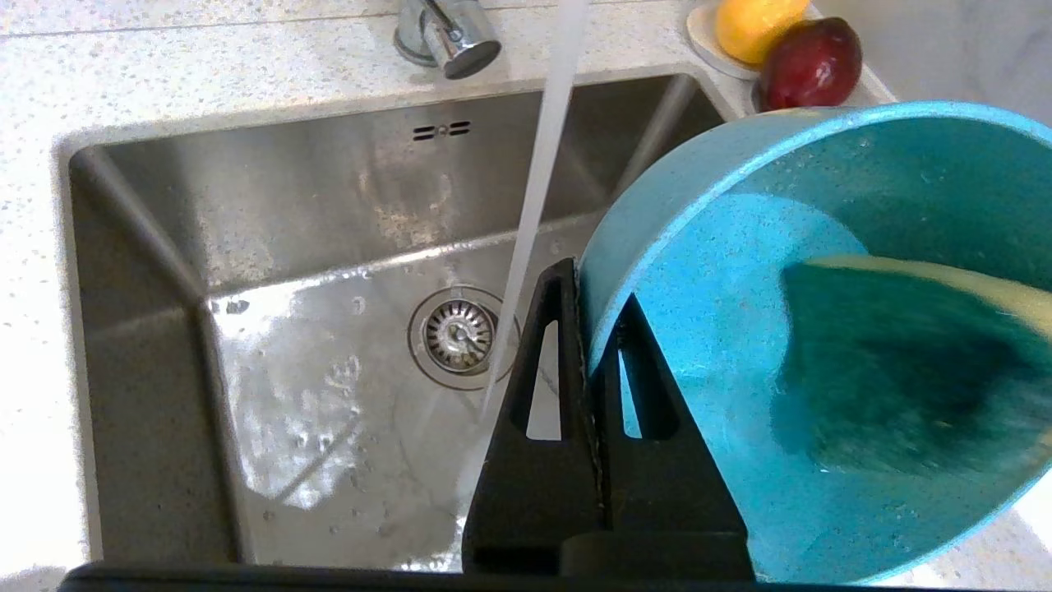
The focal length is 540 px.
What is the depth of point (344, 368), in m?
0.526
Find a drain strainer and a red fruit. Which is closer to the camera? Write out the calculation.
Drain strainer: pixel (454, 321), depth ≈ 57.0 cm
Red fruit: pixel (812, 64), depth ≈ 40.7 cm
Depths: 40.7 < 57.0
Answer: red fruit
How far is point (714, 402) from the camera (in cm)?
18.9
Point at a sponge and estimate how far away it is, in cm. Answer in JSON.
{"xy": [918, 364], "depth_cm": 15.2}
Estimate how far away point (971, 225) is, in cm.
14.5
